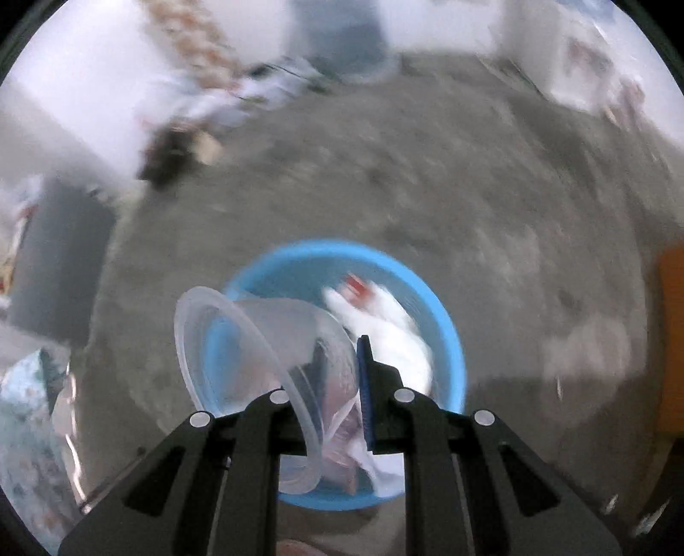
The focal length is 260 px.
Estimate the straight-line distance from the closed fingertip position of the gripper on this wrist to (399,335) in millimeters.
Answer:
127

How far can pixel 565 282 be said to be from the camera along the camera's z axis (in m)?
0.360

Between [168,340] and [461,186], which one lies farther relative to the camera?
[168,340]

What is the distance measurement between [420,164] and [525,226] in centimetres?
25.8

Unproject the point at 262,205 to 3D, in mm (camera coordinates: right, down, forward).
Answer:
(-182, -184, 582)

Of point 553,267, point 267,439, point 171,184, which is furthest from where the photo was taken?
point 171,184

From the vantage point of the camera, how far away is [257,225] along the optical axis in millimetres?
567

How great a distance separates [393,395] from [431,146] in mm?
591

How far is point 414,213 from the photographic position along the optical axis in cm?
47.9

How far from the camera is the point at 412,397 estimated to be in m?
0.079

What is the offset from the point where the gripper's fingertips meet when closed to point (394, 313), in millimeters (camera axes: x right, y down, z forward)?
(52, -8, 121)

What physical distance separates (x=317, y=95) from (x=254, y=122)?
0.225m

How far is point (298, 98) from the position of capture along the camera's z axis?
2.256 ft

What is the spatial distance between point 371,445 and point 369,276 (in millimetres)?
196

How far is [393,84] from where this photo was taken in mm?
623

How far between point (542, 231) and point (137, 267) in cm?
109.0

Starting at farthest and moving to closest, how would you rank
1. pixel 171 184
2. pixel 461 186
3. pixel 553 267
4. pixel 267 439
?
pixel 171 184
pixel 461 186
pixel 553 267
pixel 267 439

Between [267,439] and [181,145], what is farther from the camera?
[181,145]

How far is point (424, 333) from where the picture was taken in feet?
0.781

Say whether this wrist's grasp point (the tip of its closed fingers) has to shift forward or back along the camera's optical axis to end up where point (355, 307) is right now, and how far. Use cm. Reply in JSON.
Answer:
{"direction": "forward", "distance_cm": 12.9}

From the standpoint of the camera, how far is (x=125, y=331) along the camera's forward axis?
0.610 m

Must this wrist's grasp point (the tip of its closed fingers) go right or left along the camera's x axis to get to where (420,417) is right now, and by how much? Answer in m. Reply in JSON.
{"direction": "right", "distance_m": 0.023}

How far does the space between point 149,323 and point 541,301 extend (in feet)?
2.983

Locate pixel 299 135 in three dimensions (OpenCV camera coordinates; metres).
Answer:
(-0.108, -0.402, 0.631)

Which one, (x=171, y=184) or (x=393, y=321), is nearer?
(x=393, y=321)

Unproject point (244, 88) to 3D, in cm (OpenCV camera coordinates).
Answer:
(-31.5, -64.6, 65.5)

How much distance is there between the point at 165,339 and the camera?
21.68 inches
